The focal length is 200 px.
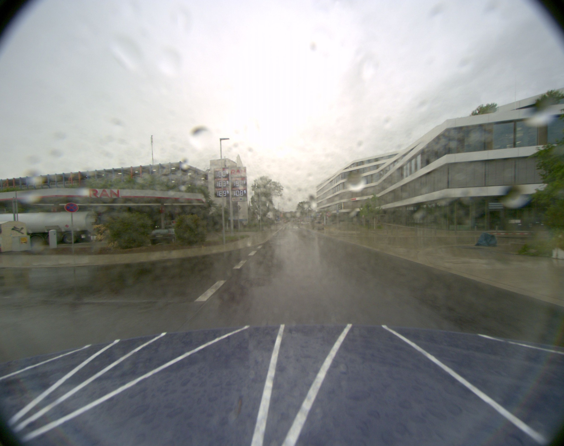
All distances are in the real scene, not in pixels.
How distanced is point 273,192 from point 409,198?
154 ft

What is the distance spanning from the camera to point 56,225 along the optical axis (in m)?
19.9

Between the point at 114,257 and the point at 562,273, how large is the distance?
19.3 metres

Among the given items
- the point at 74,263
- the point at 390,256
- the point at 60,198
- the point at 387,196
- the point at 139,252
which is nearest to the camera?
the point at 390,256

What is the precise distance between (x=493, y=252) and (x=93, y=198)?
31.9 meters

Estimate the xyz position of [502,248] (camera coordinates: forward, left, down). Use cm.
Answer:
(1025, -1136, 121)

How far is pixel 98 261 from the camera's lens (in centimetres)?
1025

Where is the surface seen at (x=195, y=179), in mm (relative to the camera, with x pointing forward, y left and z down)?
(46688, 20584, -10776)

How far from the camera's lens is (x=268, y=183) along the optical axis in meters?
70.4

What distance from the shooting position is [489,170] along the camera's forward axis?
23480 millimetres

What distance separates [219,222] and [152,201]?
45.0ft

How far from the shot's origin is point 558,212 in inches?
259

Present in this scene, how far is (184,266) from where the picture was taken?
13906 millimetres

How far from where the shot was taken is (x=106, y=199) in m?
21.3

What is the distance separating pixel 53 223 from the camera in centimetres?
1984

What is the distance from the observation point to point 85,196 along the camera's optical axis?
1960 cm

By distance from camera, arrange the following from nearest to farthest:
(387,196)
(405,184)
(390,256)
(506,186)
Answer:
(390,256)
(506,186)
(405,184)
(387,196)

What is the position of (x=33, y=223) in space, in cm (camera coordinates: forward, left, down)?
(1942, 2451, -18)

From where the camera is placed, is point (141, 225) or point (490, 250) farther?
point (141, 225)

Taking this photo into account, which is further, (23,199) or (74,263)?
(23,199)

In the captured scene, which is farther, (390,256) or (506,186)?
(506,186)

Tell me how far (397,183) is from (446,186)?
67.9ft

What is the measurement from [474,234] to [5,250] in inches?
1544
